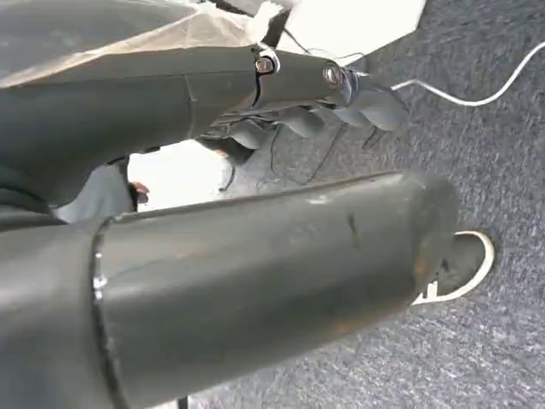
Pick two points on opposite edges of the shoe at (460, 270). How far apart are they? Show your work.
Physical size ≈ 12.4 cm
Edges: (442, 301), (483, 234)
Apparent size = √((483 - 442)² + (301 - 234)²) = 79 px
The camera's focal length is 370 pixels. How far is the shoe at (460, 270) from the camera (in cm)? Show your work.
Depth = focal length × physical size / apparent size = 370 × 12.4 / 79 = 58.1 cm
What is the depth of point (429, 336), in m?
0.602
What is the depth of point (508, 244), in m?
0.550
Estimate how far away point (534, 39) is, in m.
0.618
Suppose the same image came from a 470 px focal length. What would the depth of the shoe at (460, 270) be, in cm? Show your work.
Depth = focal length × physical size / apparent size = 470 × 12.4 / 79 = 73.8 cm
